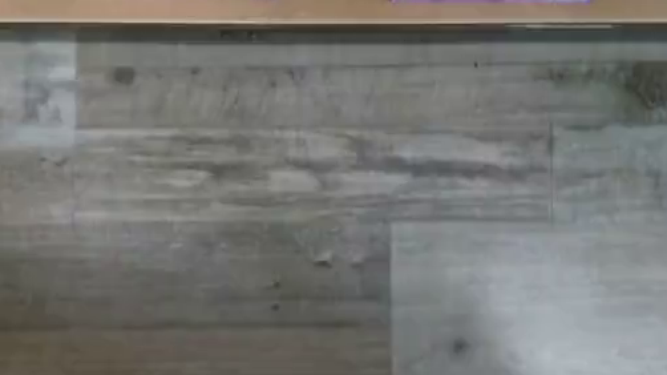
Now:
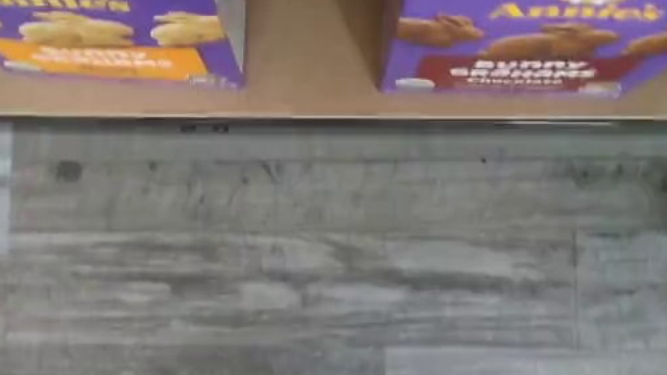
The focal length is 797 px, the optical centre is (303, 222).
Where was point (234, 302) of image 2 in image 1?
[264, 186]
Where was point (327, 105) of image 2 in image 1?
[344, 12]
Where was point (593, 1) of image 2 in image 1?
out of view
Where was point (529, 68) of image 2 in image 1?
out of view
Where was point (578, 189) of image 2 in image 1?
[555, 89]
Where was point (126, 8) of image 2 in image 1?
out of view
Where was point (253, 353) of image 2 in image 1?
[280, 228]
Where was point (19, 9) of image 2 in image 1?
out of view
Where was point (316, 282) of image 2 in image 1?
[333, 169]
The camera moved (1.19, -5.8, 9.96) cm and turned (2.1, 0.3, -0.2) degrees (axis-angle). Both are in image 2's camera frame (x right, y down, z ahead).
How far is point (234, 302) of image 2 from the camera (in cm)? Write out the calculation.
In image 1: (264, 186)
Lens distortion: small
With the camera's turn undone = (264, 186) rotated by (-2.1, -0.3, 0.2) degrees = (260, 215)
Shift in y = 215 - 302 = -87 px
Pixels from centre = 215 - 222 = -7 px
Depth = (focal length * move down - pixels from centre * move ahead) / shift = (797 * (-5.8) - (-7) * 9.96) / (-87) = (-4622.6 - (-69.72)) / (-87) = -4552.88 / (-87) = 52.3 cm
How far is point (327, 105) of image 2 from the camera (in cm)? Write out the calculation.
In image 1: (344, 12)
Lens distortion: small
With the camera's turn undone = (344, 12) rotated by (-2.1, -0.3, 0.2) degrees = (340, 43)
Shift in y = 43 - 105 = -62 px
Pixels from centre = 43 - 222 = -179 px
Depth = (focal length * move down - pixels from centre * move ahead) / shift = (797 * (-5.8) - (-179) * 9.96) / (-62) = (-4622.6 - (-1782.84)) / (-62) = -2839.76 / (-62) = 45.8 cm
